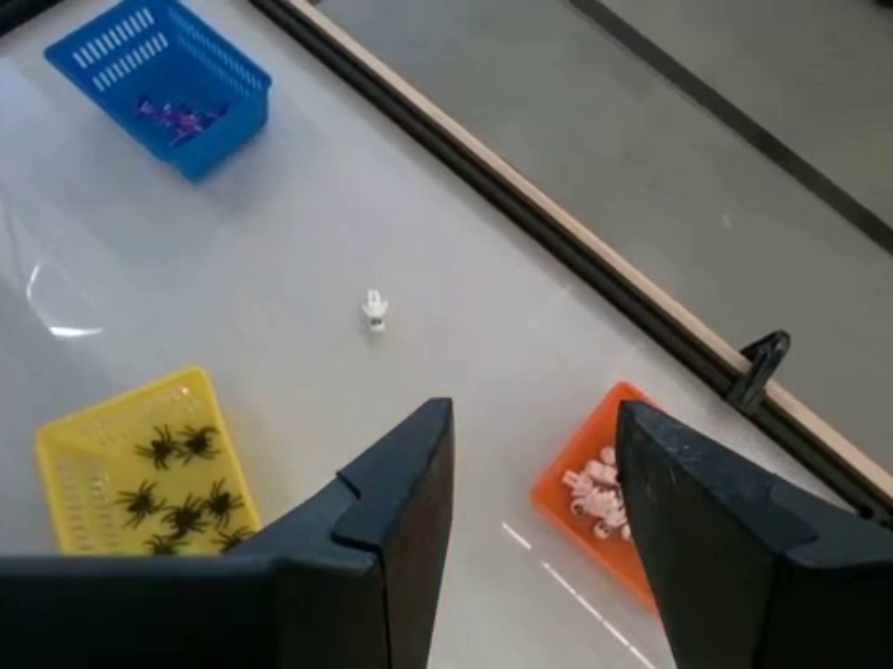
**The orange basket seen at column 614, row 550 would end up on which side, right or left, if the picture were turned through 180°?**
left

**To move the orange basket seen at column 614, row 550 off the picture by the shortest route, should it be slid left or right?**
right

